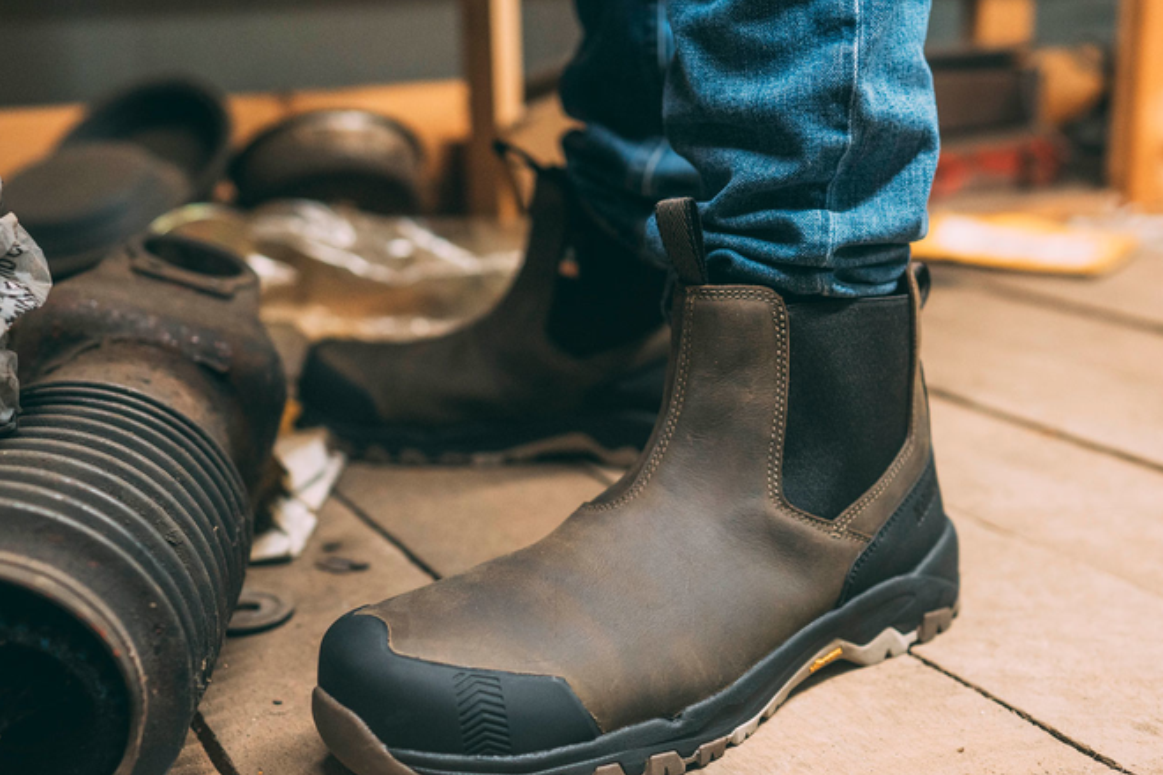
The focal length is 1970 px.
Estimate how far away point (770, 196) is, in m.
0.920
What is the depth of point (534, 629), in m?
0.870
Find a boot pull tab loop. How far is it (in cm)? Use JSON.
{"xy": [682, 240], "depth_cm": 91.6}
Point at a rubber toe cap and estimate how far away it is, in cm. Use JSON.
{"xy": [444, 700], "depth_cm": 83.8}
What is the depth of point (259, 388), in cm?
106.5
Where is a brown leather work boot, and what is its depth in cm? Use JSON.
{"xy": [672, 571], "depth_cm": 90.4}
